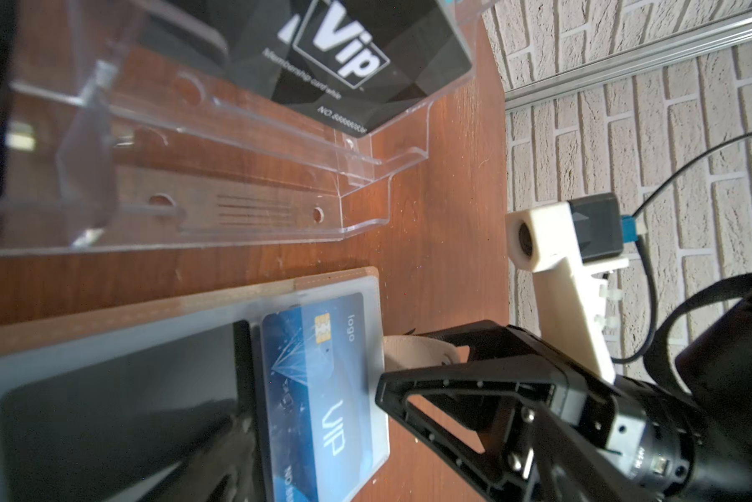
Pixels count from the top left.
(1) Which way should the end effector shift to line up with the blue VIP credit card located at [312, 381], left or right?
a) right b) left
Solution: b
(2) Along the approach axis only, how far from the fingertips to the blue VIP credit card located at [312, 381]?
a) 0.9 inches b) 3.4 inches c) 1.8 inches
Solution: a
